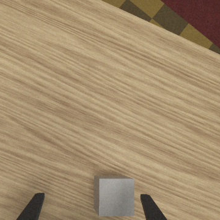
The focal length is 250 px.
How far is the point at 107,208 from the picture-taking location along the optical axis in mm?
185

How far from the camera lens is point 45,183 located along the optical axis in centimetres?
20.4

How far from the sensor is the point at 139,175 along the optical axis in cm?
22.2

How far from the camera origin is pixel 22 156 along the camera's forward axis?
0.203 m

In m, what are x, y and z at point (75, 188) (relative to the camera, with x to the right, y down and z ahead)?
(-0.030, 0.067, 0.208)

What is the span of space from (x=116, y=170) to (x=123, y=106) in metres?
0.059

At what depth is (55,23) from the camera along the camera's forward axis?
22.9 centimetres

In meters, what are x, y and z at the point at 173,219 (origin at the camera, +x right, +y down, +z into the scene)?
(0.056, 0.096, 0.222)

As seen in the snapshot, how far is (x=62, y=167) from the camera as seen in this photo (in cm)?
20.9

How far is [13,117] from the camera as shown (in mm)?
207

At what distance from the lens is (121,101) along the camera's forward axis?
9.05 inches

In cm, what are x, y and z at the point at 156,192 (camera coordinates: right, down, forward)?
(4.1, 7.3, 22.3)

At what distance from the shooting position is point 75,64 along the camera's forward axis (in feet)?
0.742
